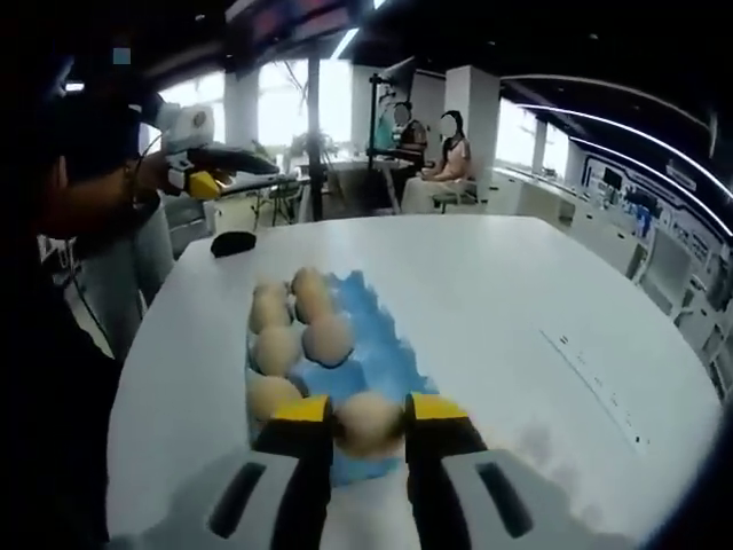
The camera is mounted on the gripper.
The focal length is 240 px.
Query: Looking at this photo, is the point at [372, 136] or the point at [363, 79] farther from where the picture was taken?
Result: The point at [363, 79]
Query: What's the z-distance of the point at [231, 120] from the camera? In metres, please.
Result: About 2.97 meters
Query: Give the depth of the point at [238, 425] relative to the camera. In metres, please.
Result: About 0.16 meters
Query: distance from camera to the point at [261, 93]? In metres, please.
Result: About 2.88 meters
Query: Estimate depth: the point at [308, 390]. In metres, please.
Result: About 0.17 meters
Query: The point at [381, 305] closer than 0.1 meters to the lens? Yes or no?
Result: No
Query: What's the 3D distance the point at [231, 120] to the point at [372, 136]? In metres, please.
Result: About 3.33 meters
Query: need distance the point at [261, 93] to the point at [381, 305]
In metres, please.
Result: About 4.60 meters
